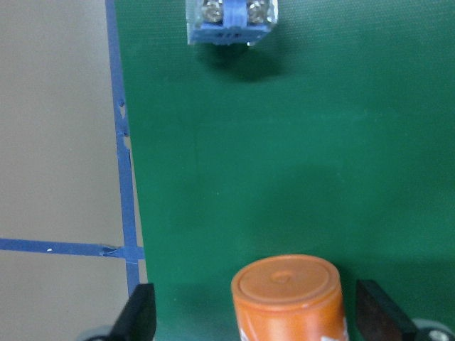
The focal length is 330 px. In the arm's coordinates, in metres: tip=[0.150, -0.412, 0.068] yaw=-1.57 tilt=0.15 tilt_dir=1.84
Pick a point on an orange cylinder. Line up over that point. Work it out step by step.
Orange cylinder: at (288, 285)
Where the gripper would land: (254, 291)
Offset right in the picture ≈ 0.016 m
Offset up in the picture ≈ 0.011 m
Picture right, in the arm's axes = (cos(yaw), sin(yaw)) = (cos(-1.57), sin(-1.57)) = (0.001, -1.000)
Picture up, in the arm's axes = (-sin(yaw), cos(yaw)) = (1.000, 0.001)
Move = offset right * picture right + offset up * picture up = 0.016 * (0.001, -1.000) + 0.011 * (1.000, 0.001) = (0.011, -0.016) m
Goal = tip + move = (0.150, -0.412) + (0.011, -0.016) = (0.161, -0.428) m
Distance to move = sqrt(0.011^2 + (-0.016)^2) = 0.019 m
Lined up before the move (within 0.02 m)? 0.019 < 0.02, so yes
